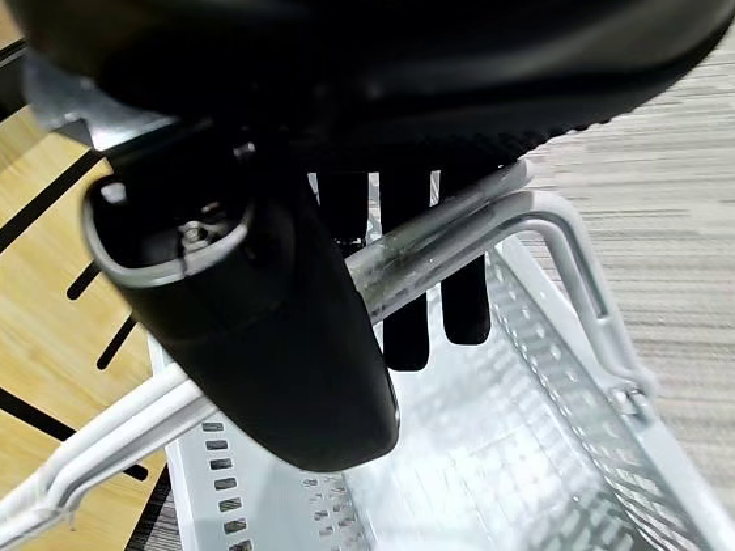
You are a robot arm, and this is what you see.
Input: Depth ordering question: pixel (77, 452) in front of pixel (250, 484) relative to the camera? True or false?
Output: True
Input: Give the 3D distance separating pixel (595, 335) and pixel (479, 183). Round it.
Output: 8cm
Input: Please compare pixel (458, 131) and pixel (479, 183) and say which is nearer to the camera.
Output: Pixel (458, 131)
Input: 5cm — is pixel (277, 398) closer than that to the camera? True or false?
Output: False
